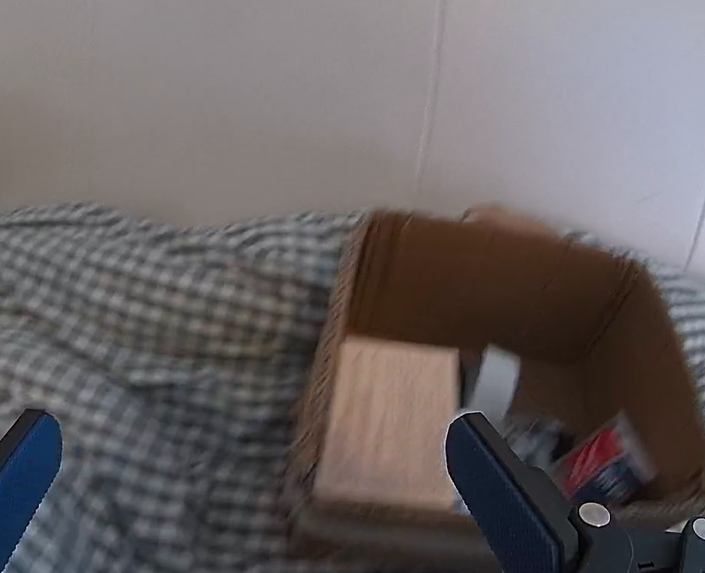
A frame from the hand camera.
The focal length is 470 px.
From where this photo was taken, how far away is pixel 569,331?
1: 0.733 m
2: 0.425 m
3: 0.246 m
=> 2
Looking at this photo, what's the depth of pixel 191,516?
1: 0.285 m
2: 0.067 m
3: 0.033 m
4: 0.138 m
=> 1
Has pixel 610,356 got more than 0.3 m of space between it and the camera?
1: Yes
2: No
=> 1
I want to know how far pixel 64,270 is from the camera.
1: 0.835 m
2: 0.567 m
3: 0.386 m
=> 3
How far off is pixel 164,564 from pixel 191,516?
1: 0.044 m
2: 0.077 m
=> 1
